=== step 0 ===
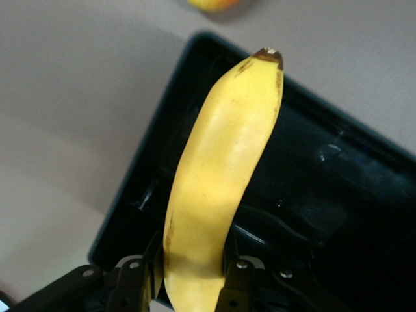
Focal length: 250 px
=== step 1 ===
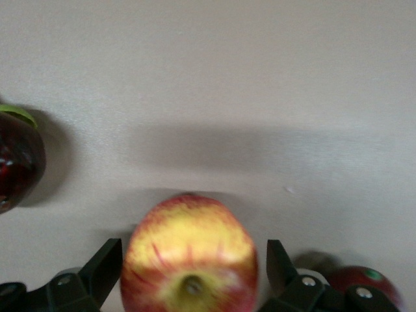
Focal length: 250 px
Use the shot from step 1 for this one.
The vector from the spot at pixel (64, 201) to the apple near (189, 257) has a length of 10.3 cm.
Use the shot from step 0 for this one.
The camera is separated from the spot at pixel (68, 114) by 30.5 cm.
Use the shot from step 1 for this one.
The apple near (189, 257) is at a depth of 11.2 cm.
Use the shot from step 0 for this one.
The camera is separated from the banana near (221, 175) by 11.7 cm.
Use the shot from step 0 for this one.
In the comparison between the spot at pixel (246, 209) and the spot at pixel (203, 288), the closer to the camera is the spot at pixel (203, 288).
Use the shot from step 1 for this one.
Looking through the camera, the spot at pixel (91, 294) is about 11.3 cm away.
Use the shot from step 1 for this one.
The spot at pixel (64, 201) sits 16.5 cm from the camera.
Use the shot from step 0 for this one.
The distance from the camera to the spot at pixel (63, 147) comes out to 32.2 cm.
